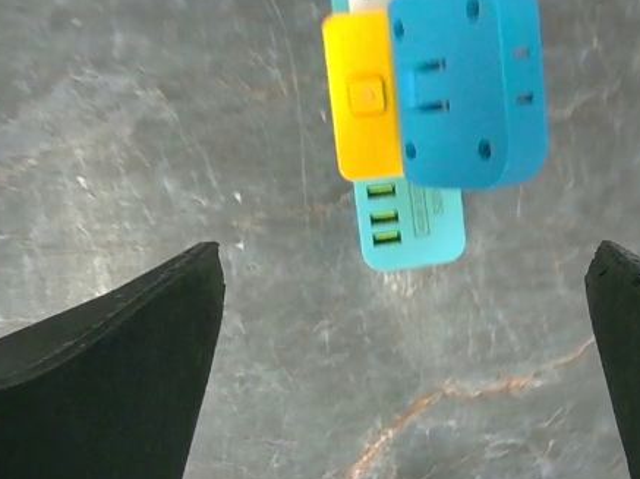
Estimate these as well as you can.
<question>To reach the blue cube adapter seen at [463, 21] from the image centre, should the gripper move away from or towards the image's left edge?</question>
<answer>away from</answer>
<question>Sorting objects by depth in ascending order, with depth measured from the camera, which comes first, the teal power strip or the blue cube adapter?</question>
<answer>the blue cube adapter</answer>
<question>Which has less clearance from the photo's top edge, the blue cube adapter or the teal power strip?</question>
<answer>the blue cube adapter</answer>
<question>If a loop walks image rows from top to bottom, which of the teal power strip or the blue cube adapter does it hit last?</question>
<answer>the teal power strip</answer>
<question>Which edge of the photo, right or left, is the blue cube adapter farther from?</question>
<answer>left</answer>
